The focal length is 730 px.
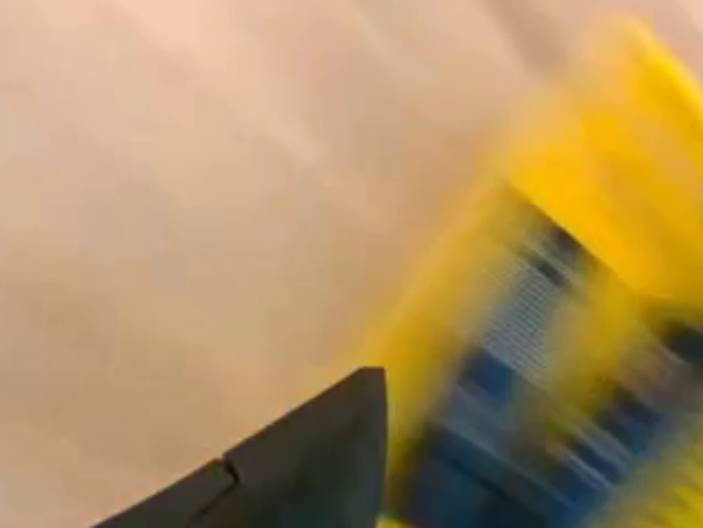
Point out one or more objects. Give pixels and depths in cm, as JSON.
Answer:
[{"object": "yellow tray", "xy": [654, 290], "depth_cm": 19.9}]

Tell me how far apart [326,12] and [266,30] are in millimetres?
17

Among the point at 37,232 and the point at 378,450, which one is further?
the point at 37,232

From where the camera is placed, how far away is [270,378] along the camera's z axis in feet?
0.638

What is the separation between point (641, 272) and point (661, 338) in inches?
0.83

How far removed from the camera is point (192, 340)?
0.186m

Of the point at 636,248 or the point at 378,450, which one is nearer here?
the point at 378,450

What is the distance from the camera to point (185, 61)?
182 millimetres

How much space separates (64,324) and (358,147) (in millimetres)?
82

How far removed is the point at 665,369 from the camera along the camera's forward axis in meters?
0.202

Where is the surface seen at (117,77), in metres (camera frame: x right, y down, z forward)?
(-0.051, -0.042, 0.177)

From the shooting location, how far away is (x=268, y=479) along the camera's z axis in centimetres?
7.3

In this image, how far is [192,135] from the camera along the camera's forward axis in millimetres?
184

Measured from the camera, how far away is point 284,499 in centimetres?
6.9

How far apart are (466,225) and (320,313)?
0.050m

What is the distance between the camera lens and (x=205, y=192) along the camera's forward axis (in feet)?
0.608

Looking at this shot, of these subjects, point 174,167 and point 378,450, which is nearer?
point 378,450

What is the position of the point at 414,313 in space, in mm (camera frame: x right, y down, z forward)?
(18, 14, 207)
